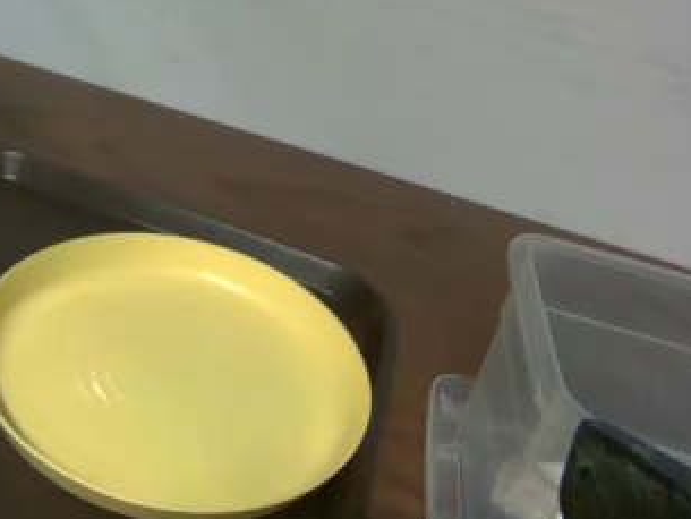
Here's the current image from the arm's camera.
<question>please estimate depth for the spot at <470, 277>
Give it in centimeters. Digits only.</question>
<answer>52.1</answer>
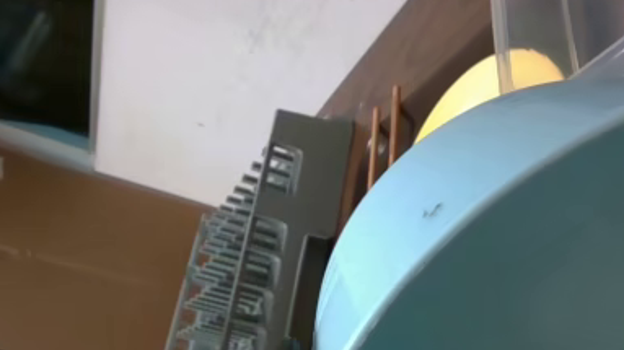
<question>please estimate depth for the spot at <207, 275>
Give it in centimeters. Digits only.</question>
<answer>99.8</answer>
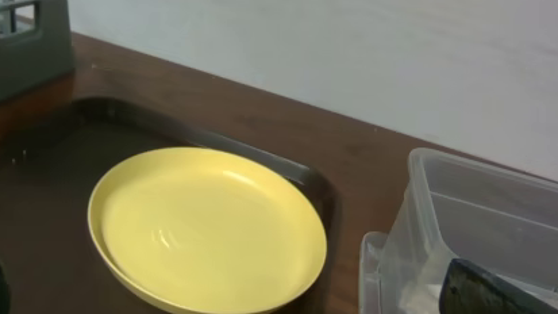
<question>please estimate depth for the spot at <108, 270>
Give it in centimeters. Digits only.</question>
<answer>29.5</answer>
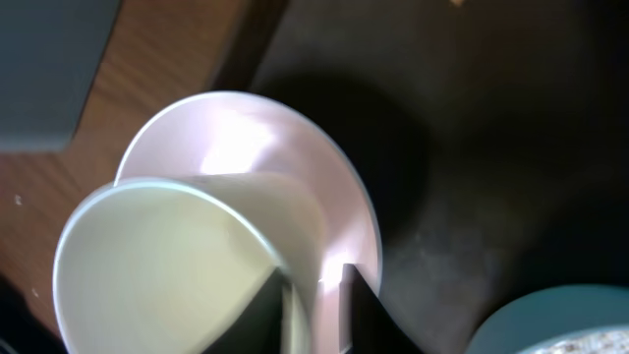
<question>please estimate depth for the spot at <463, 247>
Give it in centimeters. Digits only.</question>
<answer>14.5</answer>
